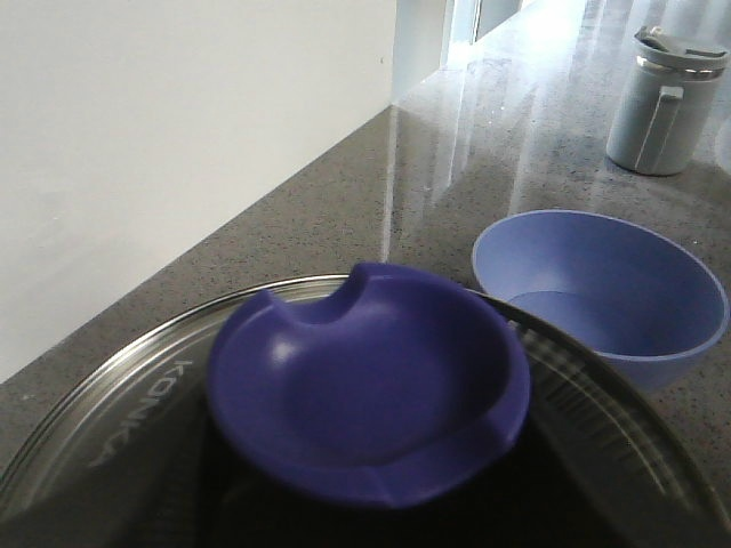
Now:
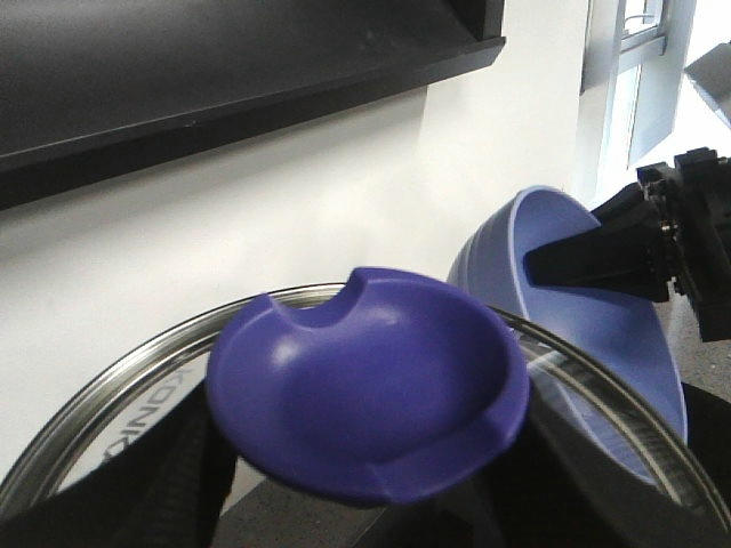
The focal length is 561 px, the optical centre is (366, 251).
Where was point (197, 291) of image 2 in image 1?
out of view
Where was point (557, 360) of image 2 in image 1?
moved
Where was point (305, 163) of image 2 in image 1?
out of view
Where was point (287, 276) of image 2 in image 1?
out of view
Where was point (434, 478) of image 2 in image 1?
on the gripper
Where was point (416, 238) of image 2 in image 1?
[132, 99]
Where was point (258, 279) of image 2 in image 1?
out of view
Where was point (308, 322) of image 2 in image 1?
moved
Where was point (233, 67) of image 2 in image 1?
out of view
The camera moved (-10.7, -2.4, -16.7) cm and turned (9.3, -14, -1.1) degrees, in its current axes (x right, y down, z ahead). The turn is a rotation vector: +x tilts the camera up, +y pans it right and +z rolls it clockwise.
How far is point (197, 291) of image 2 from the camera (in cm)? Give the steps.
Match in image 1: out of view, so can't triangulate
Depth by eye ≈ 37.9 cm
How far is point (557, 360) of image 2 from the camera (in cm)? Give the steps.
Match in image 1: it moved, so can't triangulate
Depth by eye ≈ 17.9 cm
